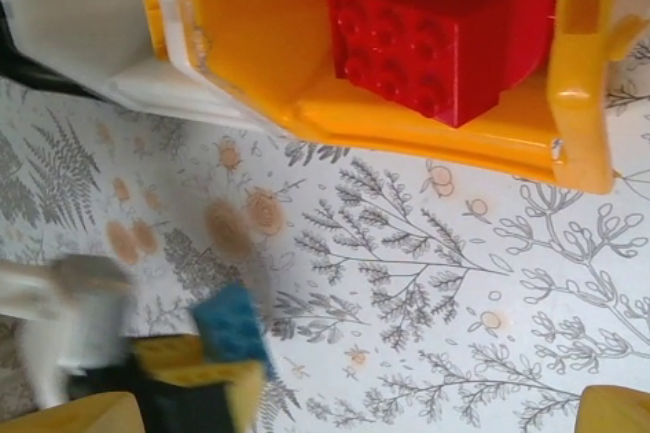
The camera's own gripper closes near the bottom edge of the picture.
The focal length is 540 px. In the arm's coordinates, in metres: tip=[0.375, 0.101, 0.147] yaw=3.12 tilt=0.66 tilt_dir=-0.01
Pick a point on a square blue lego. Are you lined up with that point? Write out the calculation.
Square blue lego: pixel (228, 323)
Where the gripper would land if it went straight down: (586, 177)
Offset right in the picture ≈ -0.158 m
Offset up in the picture ≈ -0.106 m
Picture right, in the arm's axes = (cos(yaw), sin(yaw)) = (cos(3.12), sin(3.12)) = (-1.000, 0.022)
Picture up, in the arm's axes = (-sin(yaw), cos(yaw)) = (-0.022, -1.000)
Move = offset right × picture right + offset up × picture up = -0.158 × (-1.000, 0.022) + (-0.106) × (-0.022, -1.000) = (0.160, 0.103) m
Goal = tip + move = (0.375, 0.101) + (0.160, 0.103) = (0.535, 0.204) m
Length of the move = √(0.160² + 0.103²) = 0.190 m
Lined up (within 0.02 m)? 0.190 ≥ 0.02, so no
